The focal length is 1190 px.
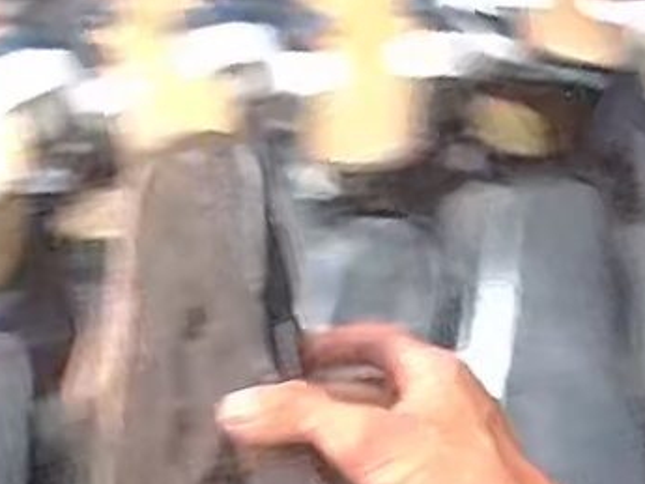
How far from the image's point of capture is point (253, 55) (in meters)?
0.72

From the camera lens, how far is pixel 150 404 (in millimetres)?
507

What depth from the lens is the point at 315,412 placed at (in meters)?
0.46

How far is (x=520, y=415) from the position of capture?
0.63 m

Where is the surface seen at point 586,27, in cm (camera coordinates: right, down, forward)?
(15.6, -12.8, 69.5)

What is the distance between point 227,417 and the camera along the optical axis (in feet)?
1.59

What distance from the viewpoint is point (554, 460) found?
61.8cm

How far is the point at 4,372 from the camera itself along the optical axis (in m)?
0.67

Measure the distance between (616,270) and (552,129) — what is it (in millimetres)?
105

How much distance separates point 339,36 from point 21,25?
0.631 feet

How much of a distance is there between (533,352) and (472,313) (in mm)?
42

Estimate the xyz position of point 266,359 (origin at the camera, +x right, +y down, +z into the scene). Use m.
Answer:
(-0.021, 0.048, 0.505)

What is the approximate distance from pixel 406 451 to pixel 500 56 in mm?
338

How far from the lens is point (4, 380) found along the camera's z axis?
66.7 centimetres

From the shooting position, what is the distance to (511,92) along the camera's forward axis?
0.73 meters

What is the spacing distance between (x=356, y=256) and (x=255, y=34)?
14.8 cm

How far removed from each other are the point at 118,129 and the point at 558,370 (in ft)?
0.92

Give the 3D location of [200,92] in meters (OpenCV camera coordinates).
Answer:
(-0.066, -0.085, 0.708)
